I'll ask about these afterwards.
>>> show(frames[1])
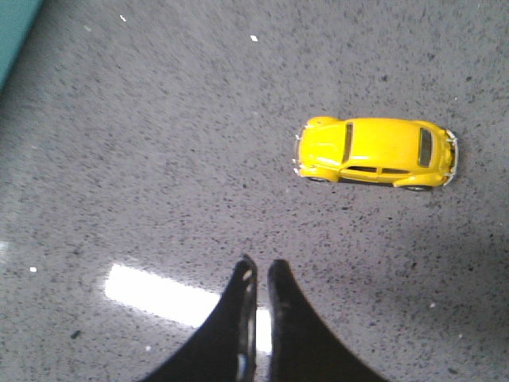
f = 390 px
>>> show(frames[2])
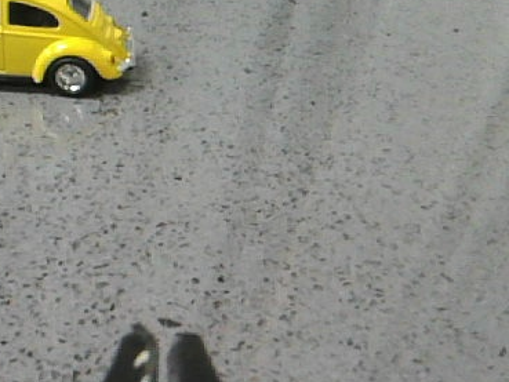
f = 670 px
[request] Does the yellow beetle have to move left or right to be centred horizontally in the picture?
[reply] right
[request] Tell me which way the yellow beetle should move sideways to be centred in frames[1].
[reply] left
